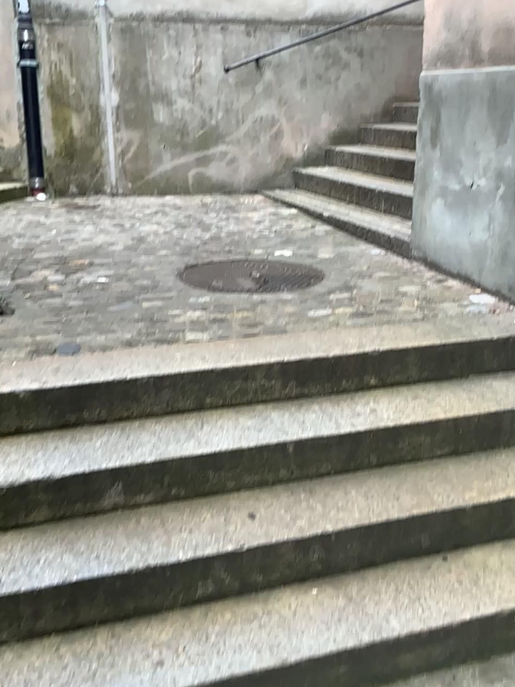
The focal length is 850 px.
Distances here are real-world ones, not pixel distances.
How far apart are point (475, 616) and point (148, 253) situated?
2.94m

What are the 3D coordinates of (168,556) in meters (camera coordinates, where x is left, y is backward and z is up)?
(0.24, -2.37, -0.58)

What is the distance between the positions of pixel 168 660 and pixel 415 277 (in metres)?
2.56

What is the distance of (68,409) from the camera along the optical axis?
2806mm

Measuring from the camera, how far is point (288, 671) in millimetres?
2181

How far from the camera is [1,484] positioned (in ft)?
8.11

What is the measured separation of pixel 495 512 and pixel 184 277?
2.07 meters

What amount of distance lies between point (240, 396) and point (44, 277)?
5.62ft

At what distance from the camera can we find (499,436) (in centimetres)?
298

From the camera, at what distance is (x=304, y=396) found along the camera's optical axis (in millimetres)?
2981

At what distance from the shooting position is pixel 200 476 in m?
2.67

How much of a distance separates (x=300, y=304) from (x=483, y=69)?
1315mm

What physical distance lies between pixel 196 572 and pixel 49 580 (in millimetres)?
387

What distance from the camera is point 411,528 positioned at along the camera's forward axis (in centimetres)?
260

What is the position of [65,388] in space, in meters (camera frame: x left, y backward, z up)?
(0.62, -2.81, -0.15)

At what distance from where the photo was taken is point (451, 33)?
152 inches

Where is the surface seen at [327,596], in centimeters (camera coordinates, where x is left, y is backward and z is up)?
(-20, -246, -72)

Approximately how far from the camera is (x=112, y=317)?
3.55 metres
